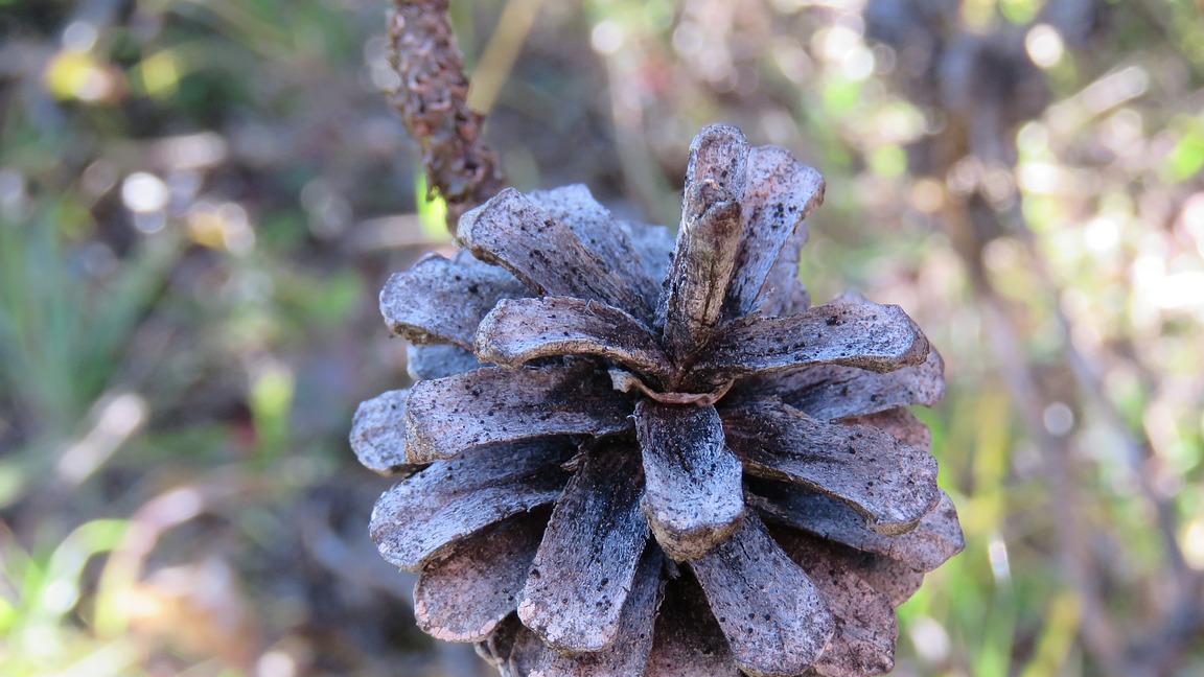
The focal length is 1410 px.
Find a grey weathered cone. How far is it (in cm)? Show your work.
Location: (657, 452)
Edge pixels: (433, 254), (882, 672)
Span in the image = √((882 - 433)² + (672 - 254)²) = 613 px
Actual span ≈ 4.6 cm
Distance = focal length × actual span / span in the image = 1410 × 4.6 / 613 = 10.6 cm
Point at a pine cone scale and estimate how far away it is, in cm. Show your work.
Location: (509, 410)
Edge pixels: (404, 420), (619, 396)
Span in the image = √((619 - 404)² + (420 - 396)²) = 216 px
Actual span ≈ 1.6 cm
Distance = focal length × actual span / span in the image = 1410 × 1.6 / 216 = 10.4 cm
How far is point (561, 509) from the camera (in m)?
0.105
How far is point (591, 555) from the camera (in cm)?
10.3
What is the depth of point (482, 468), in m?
0.109
